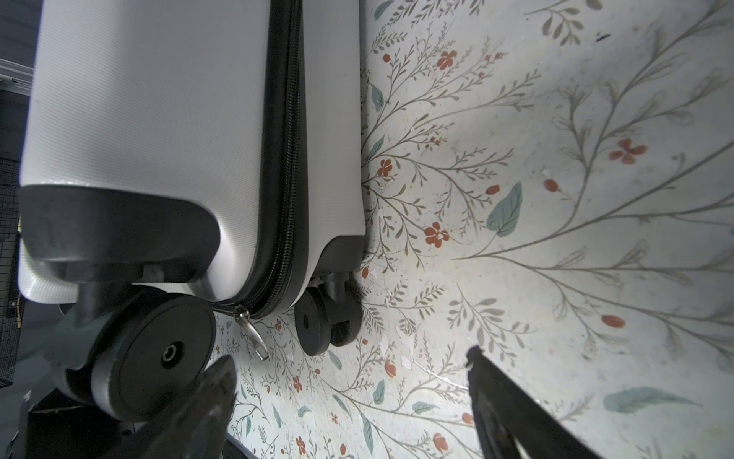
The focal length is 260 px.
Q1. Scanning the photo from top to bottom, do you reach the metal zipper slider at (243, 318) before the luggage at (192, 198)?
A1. No

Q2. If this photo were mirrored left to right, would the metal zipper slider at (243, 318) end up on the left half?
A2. No

